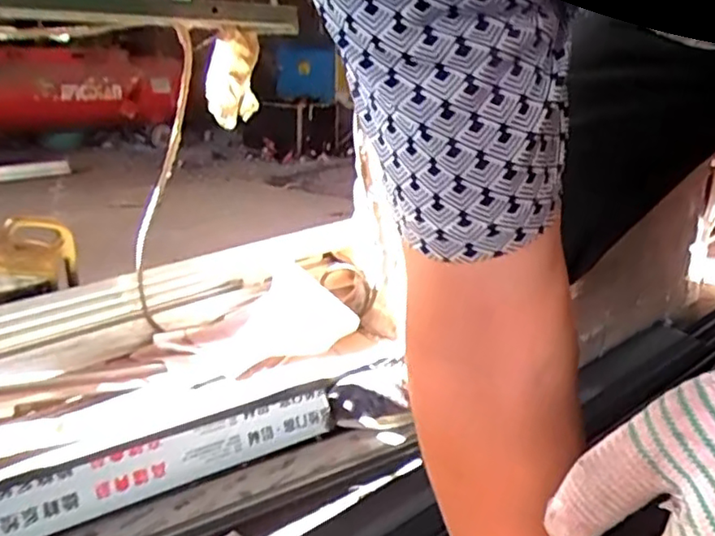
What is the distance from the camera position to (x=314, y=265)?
1.396m

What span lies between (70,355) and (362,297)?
54.9cm

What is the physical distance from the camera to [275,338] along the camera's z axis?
4.145 feet

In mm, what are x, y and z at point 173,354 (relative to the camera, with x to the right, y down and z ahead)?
(-327, 154, 1136)

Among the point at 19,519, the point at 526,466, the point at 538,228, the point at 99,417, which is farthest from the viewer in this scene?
the point at 99,417

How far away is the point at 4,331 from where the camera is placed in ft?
3.486

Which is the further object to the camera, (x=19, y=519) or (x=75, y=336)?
(x=75, y=336)

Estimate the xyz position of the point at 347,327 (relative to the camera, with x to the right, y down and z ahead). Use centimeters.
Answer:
(-2.2, 12.7, 135.4)

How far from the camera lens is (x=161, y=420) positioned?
1.048 meters

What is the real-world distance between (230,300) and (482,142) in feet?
3.630

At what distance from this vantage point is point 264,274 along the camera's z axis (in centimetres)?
134.3

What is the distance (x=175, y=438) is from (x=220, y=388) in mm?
337

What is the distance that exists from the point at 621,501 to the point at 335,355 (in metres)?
1.003

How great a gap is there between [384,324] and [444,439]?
911mm

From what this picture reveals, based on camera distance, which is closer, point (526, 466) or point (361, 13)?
point (361, 13)

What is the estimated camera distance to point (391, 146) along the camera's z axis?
0.292 m

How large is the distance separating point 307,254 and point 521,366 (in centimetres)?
110.6

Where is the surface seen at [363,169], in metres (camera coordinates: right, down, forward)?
(0.012, -0.186, 1.205)

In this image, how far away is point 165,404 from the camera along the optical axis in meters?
1.061

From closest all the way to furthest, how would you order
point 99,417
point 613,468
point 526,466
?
point 613,468
point 526,466
point 99,417

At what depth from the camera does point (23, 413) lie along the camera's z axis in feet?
3.221

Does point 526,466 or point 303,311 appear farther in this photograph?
point 303,311

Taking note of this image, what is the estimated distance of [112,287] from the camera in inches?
47.81
